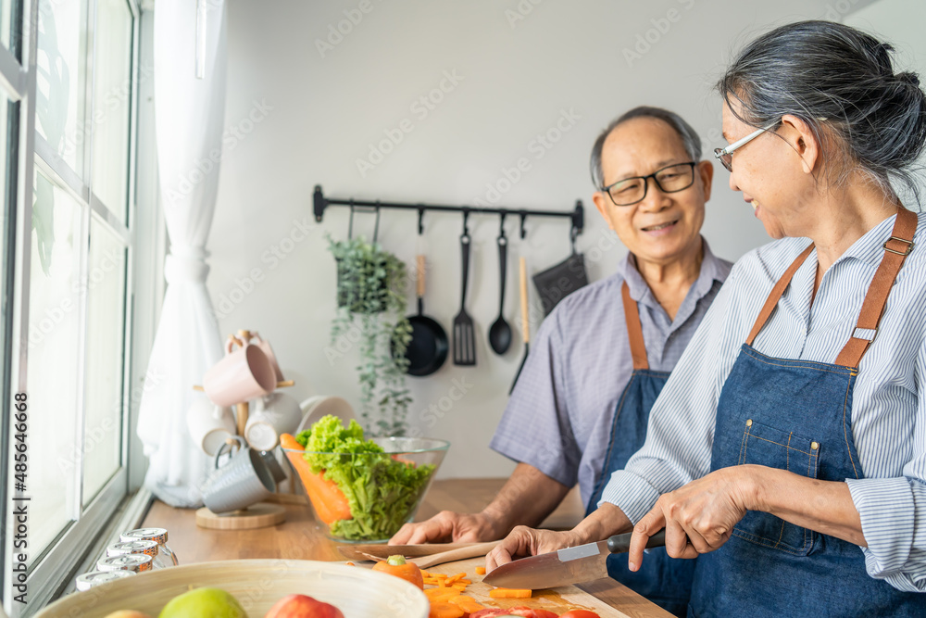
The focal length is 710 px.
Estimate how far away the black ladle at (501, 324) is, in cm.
211.1
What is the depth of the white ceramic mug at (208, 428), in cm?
138.5
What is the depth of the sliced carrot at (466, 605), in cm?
71.8
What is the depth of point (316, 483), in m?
1.129
